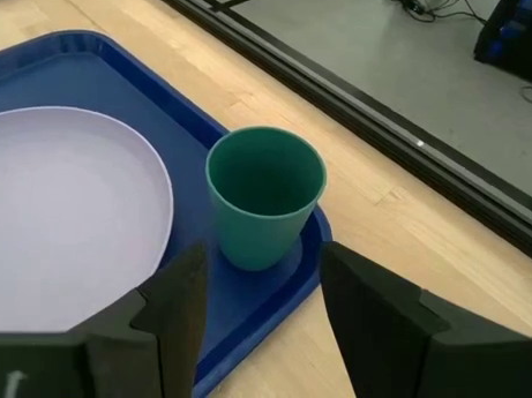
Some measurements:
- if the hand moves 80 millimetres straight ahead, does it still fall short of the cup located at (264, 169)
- yes
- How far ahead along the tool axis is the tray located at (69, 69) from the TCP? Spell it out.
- three hundred ninety millimetres
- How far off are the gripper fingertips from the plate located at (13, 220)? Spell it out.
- two hundred eighty-five millimetres
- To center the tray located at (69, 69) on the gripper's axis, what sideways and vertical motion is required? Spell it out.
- two hundred eight millimetres to the left / thirty-seven millimetres up
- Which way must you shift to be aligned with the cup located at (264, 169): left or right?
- right
